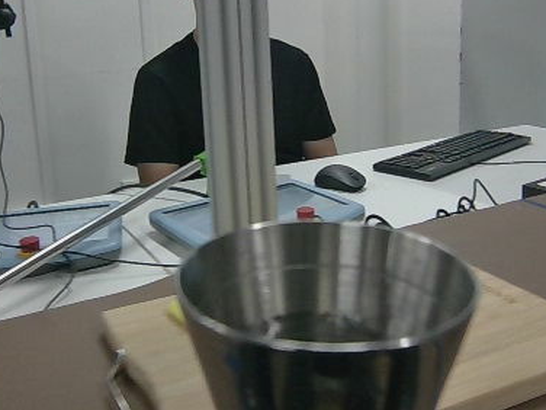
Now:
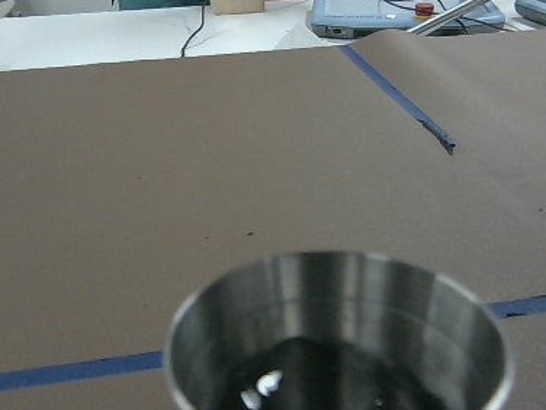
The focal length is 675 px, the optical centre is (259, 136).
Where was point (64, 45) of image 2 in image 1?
out of view
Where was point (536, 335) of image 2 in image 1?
out of view
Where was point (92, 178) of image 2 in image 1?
out of view
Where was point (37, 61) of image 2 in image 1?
out of view
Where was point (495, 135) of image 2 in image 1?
out of view
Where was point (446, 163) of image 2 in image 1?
out of view
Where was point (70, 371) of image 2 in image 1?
out of view
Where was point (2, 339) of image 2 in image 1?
out of view
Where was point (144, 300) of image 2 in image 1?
out of view
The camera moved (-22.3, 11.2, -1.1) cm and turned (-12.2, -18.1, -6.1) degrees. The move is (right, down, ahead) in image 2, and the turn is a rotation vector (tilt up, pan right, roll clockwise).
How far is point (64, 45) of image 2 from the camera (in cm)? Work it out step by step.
Match in image 1: out of view, so can't triangulate
Estimated depth ≈ 107.7 cm
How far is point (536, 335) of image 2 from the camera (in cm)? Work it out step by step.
Match in image 1: out of view, so can't triangulate
Estimated depth ≈ 26.8 cm
